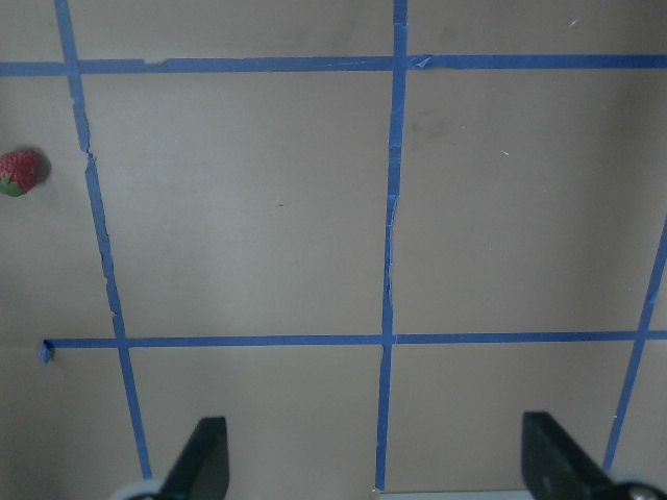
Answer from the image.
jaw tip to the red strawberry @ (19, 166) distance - 34.3 cm
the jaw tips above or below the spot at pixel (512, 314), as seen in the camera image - below
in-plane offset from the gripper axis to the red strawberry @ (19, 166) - 25.2 cm left, then 10.1 cm up
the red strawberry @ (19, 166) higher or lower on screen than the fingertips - higher
